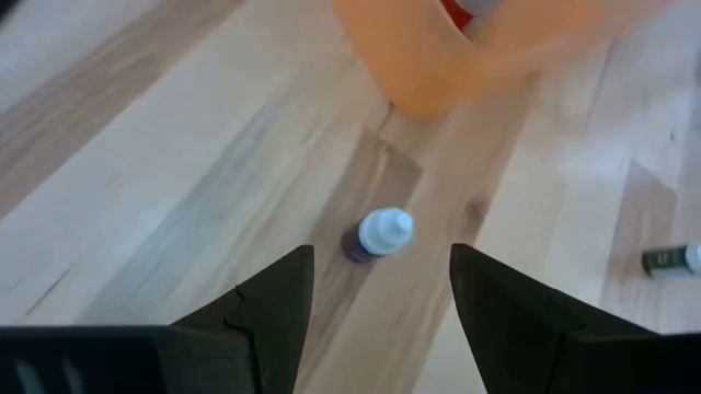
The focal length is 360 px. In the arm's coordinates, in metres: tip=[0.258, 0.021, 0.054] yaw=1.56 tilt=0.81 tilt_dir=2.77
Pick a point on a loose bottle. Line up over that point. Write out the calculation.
Loose bottle: pixel (376, 234)
Spot straight below the gripper: (329, 290)
Gap right in the picture ~ 0.008 m
Gap up in the picture ~ 0.016 m
Picture right, in the arm's axes = (cos(yaw), sin(yaw)) = (cos(1.56), sin(1.56)) = (0.011, 1.000)
Picture up, in the arm's axes = (-sin(yaw), cos(yaw)) = (-1.000, 0.011)
Move = gap right * picture right + gap up * picture up = 0.008 * (0.011, 1.000) + 0.016 * (-1.000, 0.011) = (-0.016, 0.008) m
Goal = tip + move = (0.258, 0.021) + (-0.016, 0.008) = (0.242, 0.029) m
Length of the move = sqrt((-0.016)**2 + 0.008**2) = 0.018 m
Lined up before the move (within 0.02 m)? 0.018 < 0.02, so yes
